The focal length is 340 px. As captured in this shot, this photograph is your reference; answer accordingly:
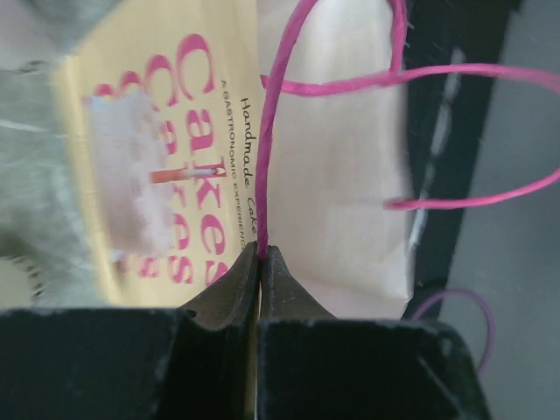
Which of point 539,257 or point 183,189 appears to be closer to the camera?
point 183,189

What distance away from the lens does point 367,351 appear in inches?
1.26

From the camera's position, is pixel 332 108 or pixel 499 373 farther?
pixel 499 373

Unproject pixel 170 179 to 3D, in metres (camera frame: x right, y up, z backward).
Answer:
(-0.065, 0.019, -0.205)

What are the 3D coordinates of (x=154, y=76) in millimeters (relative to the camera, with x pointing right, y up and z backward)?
(-73, 79, -198)

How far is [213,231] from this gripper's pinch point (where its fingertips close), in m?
0.044

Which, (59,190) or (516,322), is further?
(516,322)

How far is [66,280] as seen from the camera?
39.4 centimetres

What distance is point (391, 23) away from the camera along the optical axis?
37.8cm

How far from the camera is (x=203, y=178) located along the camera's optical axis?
0.183m

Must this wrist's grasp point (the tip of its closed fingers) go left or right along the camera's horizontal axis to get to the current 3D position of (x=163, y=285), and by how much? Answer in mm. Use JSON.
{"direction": "left", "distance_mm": 70}

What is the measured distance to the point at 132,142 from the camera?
226 millimetres

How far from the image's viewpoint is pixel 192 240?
0.198 m

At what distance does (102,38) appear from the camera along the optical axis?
0.225m

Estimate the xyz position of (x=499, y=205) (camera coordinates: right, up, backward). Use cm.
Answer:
(26.3, 0.8, -40.5)

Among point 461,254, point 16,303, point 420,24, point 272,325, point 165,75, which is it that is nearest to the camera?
point 272,325

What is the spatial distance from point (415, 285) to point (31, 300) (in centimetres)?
42.9

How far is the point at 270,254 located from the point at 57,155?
1.181ft

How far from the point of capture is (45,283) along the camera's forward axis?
39.3cm

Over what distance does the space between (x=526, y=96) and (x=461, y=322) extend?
0.279 metres

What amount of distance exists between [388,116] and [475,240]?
0.181 meters

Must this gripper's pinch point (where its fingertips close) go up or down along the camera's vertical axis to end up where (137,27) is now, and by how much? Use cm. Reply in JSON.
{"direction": "up", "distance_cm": 12.6}

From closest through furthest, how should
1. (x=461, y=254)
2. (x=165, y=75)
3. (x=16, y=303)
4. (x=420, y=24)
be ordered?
(x=165, y=75) < (x=16, y=303) < (x=420, y=24) < (x=461, y=254)

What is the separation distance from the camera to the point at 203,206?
7.31 inches

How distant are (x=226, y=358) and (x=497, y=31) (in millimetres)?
479

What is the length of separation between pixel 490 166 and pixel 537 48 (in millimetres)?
143

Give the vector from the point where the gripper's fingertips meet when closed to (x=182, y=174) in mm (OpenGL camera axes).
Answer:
(-49, 39, -46)
